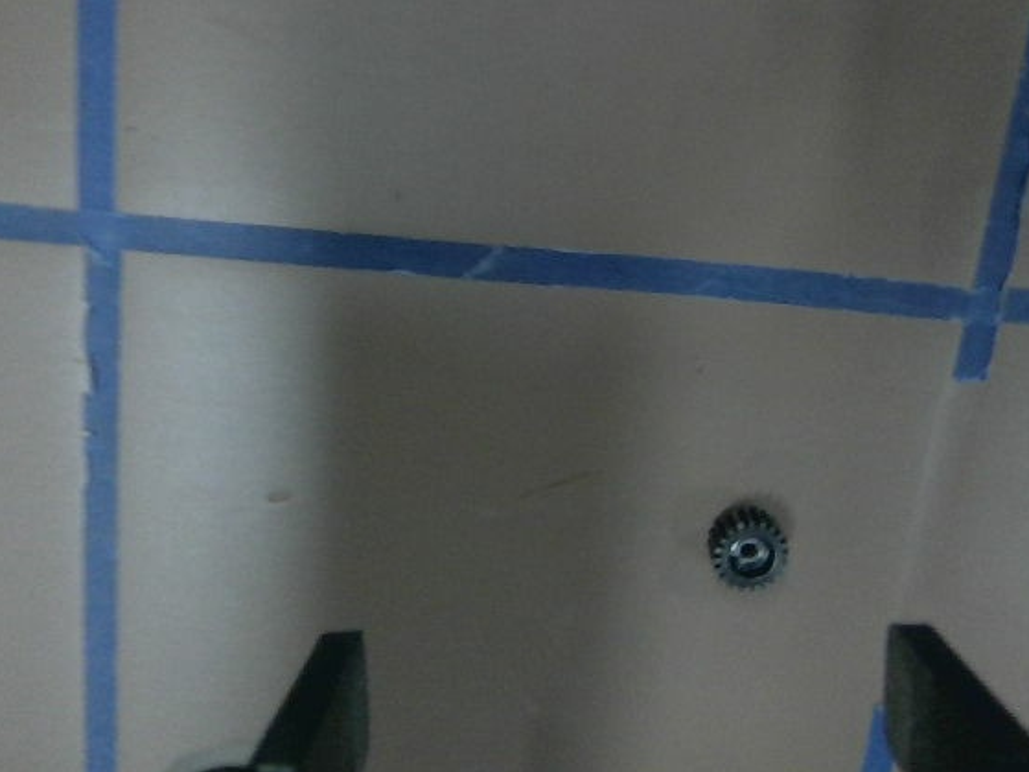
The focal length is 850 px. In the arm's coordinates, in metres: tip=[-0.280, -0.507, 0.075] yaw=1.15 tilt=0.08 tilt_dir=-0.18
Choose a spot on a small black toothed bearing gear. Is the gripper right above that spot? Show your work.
Small black toothed bearing gear: at (746, 542)
Going straight down, the gripper lands at: (592, 480)
Error right in the picture ≈ 0.044 m
Error up in the picture ≈ -0.018 m
Picture right, in the arm's axes = (cos(yaw), sin(yaw)) = (cos(1.15), sin(1.15)) = (0.408, 0.913)
Picture up, in the arm's axes = (-sin(yaw), cos(yaw)) = (-0.913, 0.408)
Move = error right × picture right + error up × picture up = 0.044 × (0.408, 0.913) + (-0.018) × (-0.913, 0.408) = (0.034, 0.033) m
Target = tip + move = (-0.280, -0.507) + (0.034, 0.033) = (-0.246, -0.474) m
Length of the move = √(0.034² + 0.033²) = 0.047 m
Lined up (within 0.02 m)? 0.047 ≥ 0.02, so no
